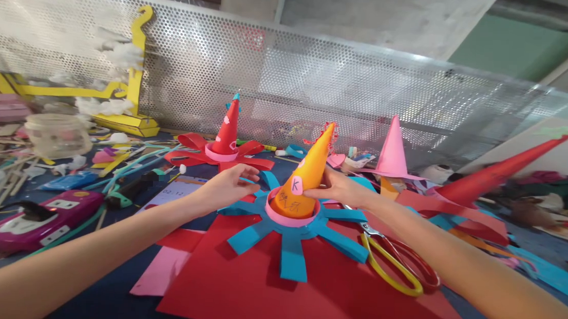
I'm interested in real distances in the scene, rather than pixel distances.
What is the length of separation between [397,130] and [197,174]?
654 mm

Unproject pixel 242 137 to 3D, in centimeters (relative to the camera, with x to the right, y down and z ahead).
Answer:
(-17.2, -12.0, 65.1)

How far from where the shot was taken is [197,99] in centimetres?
135.8

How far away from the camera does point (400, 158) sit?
22.65 inches

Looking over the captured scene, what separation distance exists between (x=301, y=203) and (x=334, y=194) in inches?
2.88

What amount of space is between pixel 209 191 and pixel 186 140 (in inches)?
14.96

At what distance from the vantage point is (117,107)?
0.449 meters

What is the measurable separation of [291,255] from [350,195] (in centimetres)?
14.9

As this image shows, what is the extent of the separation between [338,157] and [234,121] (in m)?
0.456

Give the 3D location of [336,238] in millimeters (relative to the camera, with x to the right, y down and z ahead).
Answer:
(95, 192, 315)

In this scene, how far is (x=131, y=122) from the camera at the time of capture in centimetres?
47.6

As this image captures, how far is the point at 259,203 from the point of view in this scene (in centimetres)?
35.6

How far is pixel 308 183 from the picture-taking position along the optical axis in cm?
29.0

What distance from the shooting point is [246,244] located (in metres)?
0.250

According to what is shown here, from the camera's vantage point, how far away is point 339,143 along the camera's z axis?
71.4cm

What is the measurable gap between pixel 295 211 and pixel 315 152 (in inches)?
6.18

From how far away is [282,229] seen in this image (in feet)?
1.013

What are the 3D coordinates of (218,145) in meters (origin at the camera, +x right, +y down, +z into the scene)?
(-0.190, -0.054, 0.454)

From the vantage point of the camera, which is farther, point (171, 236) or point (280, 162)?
point (280, 162)

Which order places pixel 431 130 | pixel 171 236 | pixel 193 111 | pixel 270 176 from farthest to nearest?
1. pixel 193 111
2. pixel 431 130
3. pixel 270 176
4. pixel 171 236

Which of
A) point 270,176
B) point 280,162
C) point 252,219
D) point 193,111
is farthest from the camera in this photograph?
point 193,111

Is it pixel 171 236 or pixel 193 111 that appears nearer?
pixel 171 236

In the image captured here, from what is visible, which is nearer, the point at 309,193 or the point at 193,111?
the point at 309,193
